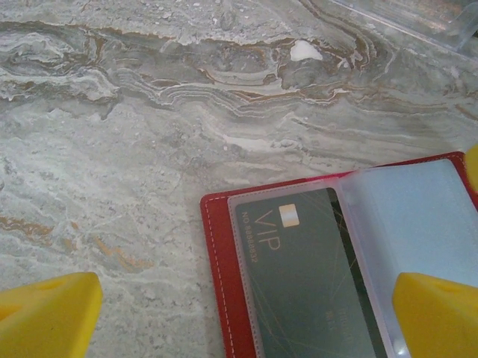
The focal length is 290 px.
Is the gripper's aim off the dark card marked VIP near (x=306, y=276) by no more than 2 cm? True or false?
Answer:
false
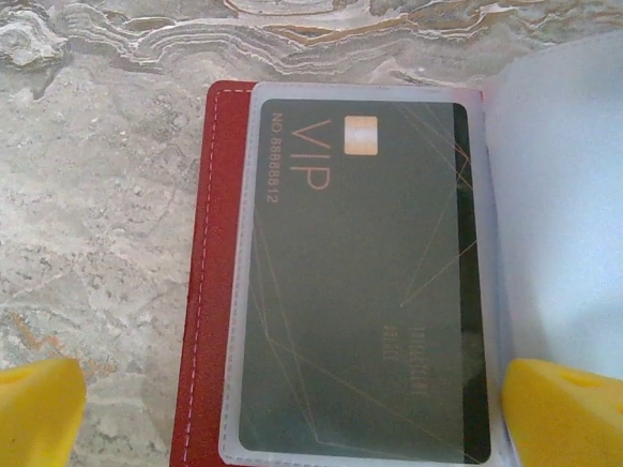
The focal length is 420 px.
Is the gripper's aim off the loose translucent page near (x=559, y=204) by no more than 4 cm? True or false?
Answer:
false
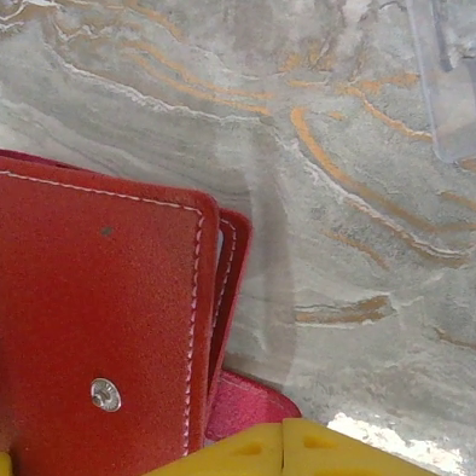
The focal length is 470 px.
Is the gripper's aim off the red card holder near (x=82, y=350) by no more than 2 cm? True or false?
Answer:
false
